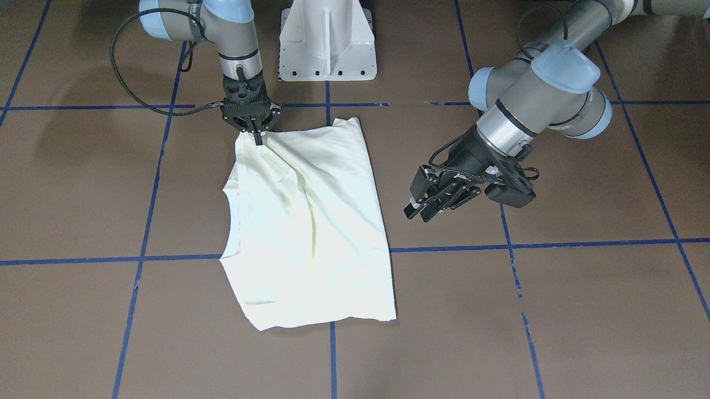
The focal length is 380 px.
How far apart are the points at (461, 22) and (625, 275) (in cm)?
80.9
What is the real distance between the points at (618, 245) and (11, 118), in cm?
147.1
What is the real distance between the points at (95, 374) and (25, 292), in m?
0.235
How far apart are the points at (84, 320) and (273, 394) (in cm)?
40.4
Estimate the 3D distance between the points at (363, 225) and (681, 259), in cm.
72.3
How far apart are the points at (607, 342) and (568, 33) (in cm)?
60.8
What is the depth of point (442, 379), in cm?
73.6
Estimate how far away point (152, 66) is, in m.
1.021
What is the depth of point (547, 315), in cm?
79.6
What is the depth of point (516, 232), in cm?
87.8
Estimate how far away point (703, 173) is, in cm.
96.7
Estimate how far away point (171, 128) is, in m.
0.946
